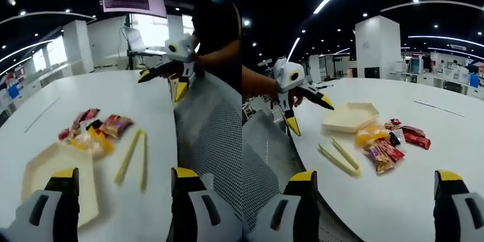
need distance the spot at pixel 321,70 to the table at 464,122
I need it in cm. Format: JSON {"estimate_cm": 688.4}
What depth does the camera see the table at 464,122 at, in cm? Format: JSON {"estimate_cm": 32.6}
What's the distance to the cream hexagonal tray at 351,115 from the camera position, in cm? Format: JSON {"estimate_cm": 45.3}
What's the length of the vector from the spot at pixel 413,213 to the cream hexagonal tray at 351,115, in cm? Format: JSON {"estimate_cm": 39.5}
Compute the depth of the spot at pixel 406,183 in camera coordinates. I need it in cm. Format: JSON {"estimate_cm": 17.7}
